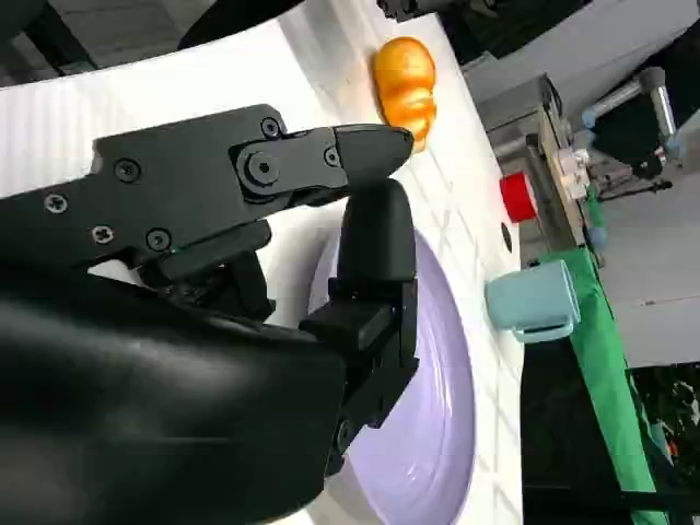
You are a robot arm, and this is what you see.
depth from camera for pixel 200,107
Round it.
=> roughly 20 cm
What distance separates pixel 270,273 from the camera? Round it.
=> roughly 21 cm
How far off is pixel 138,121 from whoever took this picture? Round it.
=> roughly 17 cm
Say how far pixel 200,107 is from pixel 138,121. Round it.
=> roughly 4 cm
